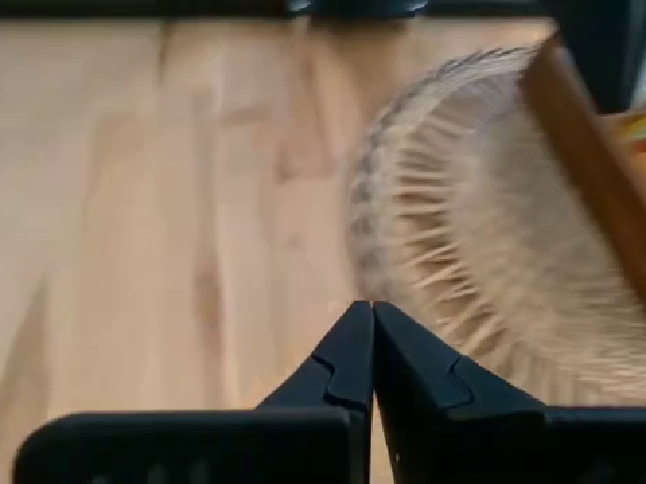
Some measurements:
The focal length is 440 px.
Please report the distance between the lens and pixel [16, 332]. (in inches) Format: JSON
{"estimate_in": 9.9}
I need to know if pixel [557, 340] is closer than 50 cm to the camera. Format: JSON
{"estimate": true}
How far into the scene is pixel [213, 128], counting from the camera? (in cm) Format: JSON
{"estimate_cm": 33.1}
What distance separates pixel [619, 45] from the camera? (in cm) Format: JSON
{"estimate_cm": 19.7}
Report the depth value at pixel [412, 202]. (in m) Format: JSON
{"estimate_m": 0.312}
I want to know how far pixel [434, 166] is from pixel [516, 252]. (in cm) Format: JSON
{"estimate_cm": 8.7}
